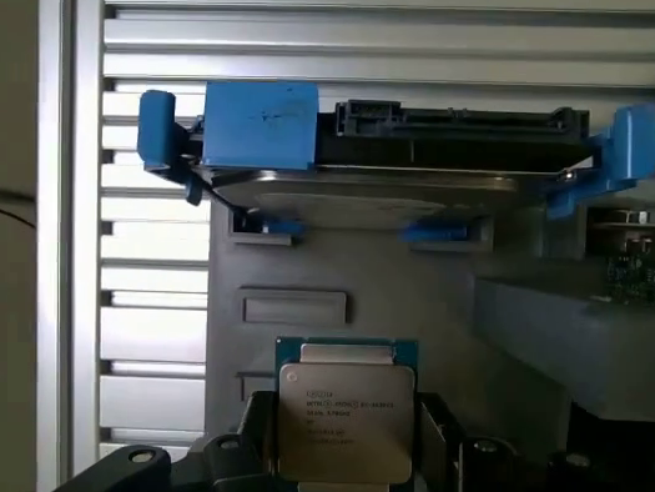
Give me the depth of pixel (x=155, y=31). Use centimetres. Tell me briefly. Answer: 27 centimetres from the camera.
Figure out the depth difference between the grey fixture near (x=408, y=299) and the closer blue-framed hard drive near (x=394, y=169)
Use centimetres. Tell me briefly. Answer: 15 centimetres behind.
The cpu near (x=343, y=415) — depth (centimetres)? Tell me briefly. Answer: 13 centimetres or so.
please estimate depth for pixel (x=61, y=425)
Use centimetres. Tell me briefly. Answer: Approximately 27 centimetres.
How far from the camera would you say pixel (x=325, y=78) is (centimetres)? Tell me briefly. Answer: Estimated at 27 centimetres.
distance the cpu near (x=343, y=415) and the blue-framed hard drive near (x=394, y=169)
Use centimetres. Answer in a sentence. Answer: It's about 7 centimetres.
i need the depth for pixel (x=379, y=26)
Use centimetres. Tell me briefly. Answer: Somewhere near 27 centimetres.
